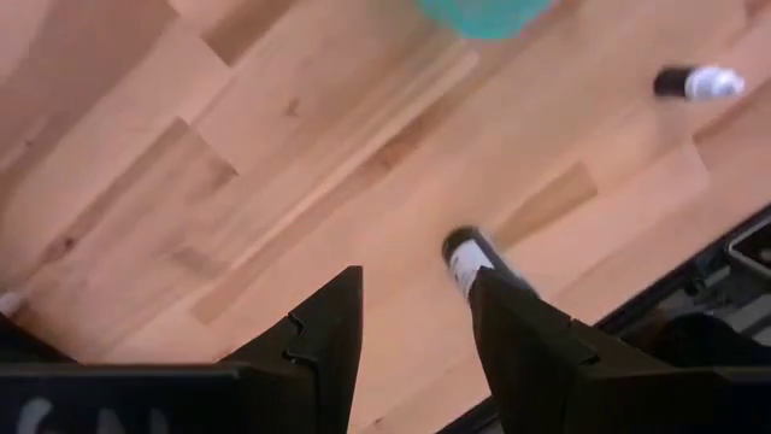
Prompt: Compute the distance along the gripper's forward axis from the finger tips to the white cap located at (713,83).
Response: 12 cm or so.

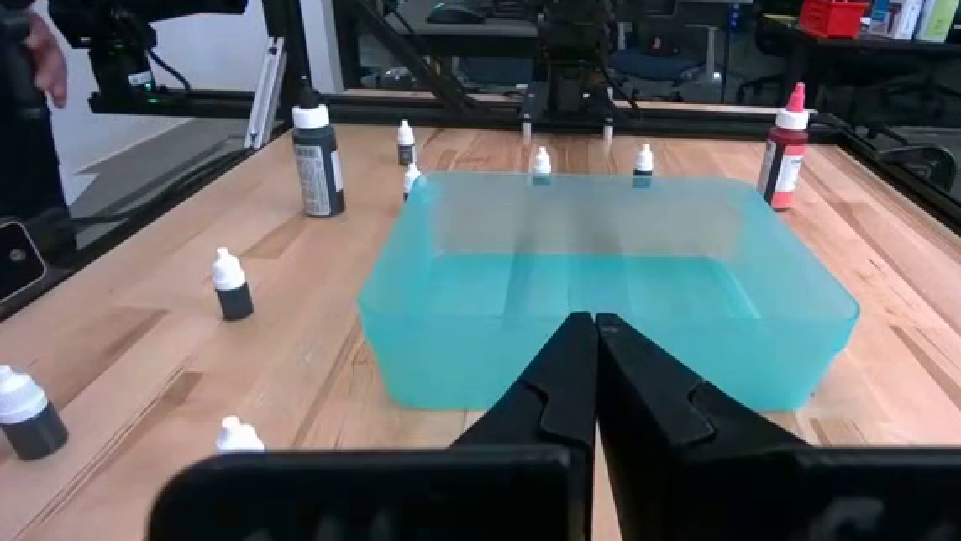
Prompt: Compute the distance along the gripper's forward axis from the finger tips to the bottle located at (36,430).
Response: 11 cm or so.

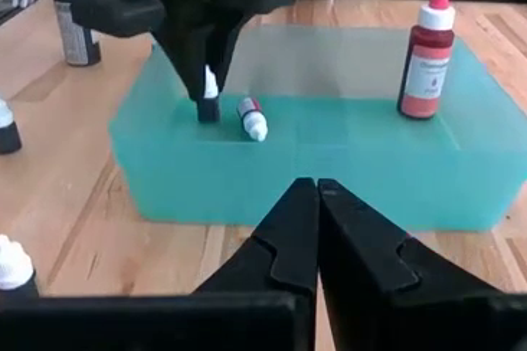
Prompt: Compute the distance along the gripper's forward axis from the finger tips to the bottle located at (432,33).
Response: 27 cm or so.

